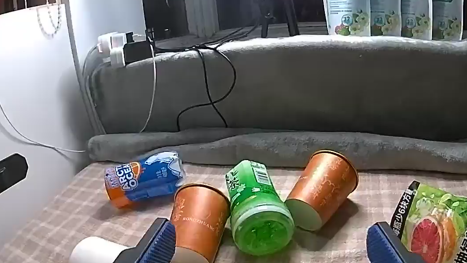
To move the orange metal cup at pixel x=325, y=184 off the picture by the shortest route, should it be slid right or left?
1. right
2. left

1

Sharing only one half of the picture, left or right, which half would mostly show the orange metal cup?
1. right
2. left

1

